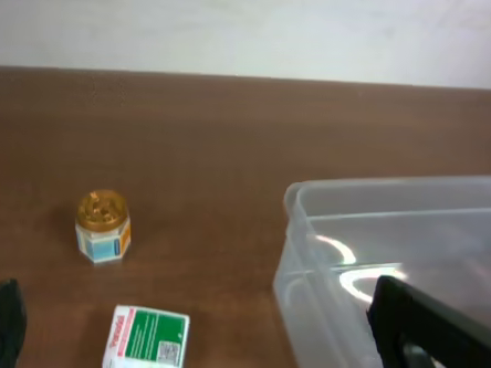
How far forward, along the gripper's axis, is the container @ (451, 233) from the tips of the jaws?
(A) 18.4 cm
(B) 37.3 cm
A
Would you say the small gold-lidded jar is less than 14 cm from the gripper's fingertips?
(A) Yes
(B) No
B
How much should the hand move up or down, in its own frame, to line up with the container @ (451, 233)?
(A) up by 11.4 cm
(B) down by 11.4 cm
B
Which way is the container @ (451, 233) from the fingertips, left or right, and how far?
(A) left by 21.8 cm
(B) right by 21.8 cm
B
